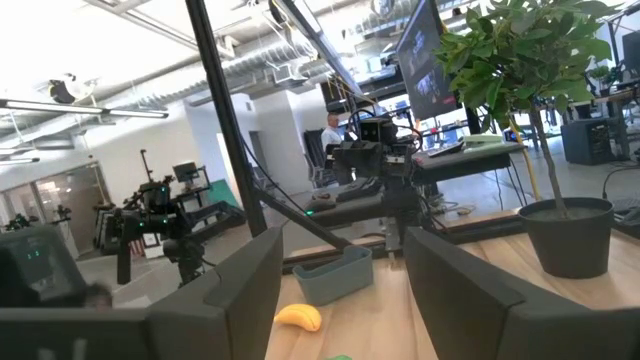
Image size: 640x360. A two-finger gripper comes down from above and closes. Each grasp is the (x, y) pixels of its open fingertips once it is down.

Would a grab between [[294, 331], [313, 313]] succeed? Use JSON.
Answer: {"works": true}

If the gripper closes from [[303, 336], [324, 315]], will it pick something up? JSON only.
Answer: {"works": true}

